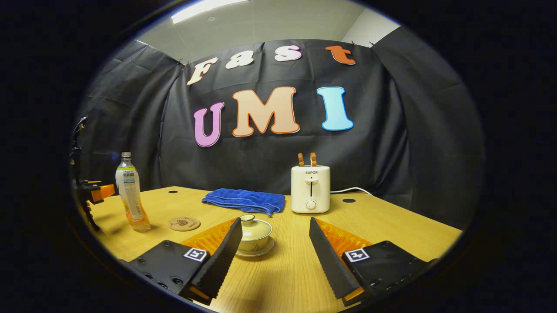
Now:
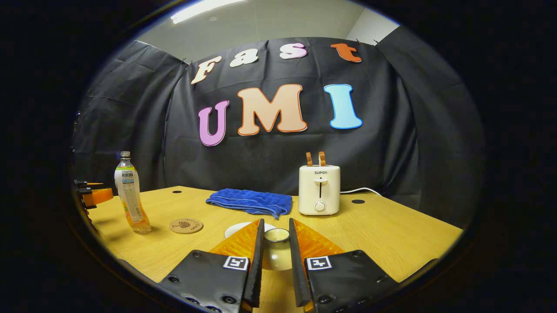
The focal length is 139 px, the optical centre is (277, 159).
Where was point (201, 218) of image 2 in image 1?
[198, 216]
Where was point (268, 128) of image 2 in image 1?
[262, 130]
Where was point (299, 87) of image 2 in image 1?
[293, 89]
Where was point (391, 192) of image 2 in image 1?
[382, 192]
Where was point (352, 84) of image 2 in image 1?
[345, 87]
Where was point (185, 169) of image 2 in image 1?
[181, 170]
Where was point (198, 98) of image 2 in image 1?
[193, 99]
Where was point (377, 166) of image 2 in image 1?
[368, 167]
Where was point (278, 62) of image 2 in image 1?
[273, 65]
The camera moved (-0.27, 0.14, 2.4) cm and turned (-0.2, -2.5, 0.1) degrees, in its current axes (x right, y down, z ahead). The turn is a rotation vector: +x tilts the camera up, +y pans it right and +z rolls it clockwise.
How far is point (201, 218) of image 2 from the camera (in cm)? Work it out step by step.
Match in image 1: (198, 216)
Lens distortion: too large to triangulate
Depth ≈ 35.5 cm
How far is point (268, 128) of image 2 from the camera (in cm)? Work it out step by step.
Match in image 1: (262, 130)
Lens distortion: small
Without the rotation = (262, 130) rotated by (0.2, 2.5, -0.1) degrees = (268, 130)
Disparity in y = 130 - 128 = 2 px, too small to triangulate
Depth ≈ 72.9 cm
